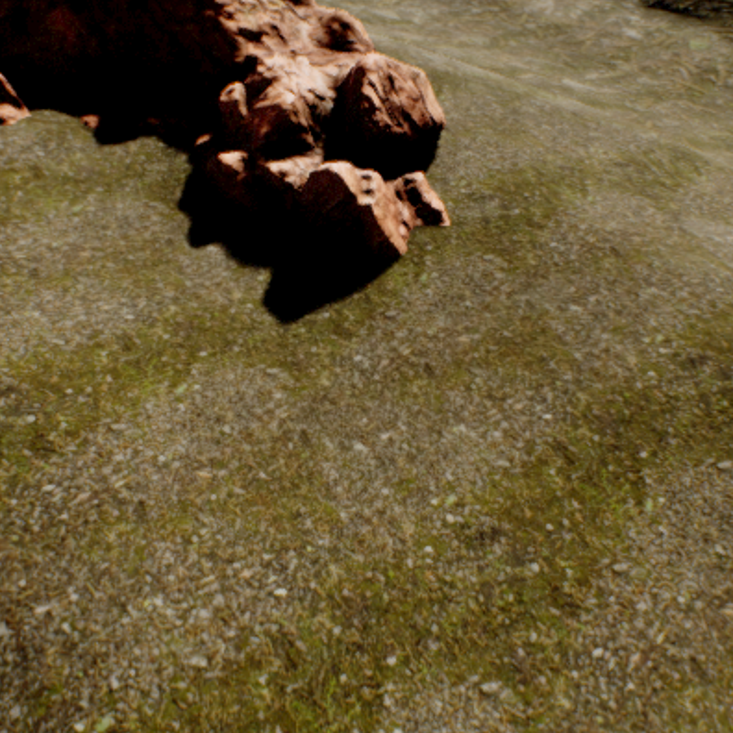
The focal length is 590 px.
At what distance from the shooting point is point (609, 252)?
287 inches

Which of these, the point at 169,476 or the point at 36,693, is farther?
the point at 169,476

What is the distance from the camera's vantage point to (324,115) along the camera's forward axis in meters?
7.72

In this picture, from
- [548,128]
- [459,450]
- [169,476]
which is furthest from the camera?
[548,128]

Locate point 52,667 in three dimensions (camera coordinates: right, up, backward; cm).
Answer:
(-213, -198, -425)

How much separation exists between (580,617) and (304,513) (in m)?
2.32

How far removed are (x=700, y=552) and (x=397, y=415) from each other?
2798 mm

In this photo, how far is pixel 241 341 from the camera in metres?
6.18

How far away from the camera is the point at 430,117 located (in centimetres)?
765

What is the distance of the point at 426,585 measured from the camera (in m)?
5.03

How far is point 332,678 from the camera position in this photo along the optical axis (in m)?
4.56

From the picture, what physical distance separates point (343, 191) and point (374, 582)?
3998 millimetres

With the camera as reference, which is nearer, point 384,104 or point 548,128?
point 384,104

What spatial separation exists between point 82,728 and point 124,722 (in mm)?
261

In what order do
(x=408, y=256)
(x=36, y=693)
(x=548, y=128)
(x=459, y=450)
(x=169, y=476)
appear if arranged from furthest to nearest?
(x=548, y=128)
(x=408, y=256)
(x=459, y=450)
(x=169, y=476)
(x=36, y=693)

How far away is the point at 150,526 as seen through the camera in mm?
4855

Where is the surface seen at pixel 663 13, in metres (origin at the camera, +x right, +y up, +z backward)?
(12.34, 14.72, -23.21)

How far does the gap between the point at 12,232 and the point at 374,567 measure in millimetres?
5424

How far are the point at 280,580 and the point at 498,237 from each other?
4709mm

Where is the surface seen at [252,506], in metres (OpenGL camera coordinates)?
(-0.97, -1.13, -5.16)

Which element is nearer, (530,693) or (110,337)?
(530,693)

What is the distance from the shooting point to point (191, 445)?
210 inches

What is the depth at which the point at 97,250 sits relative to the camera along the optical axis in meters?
6.64
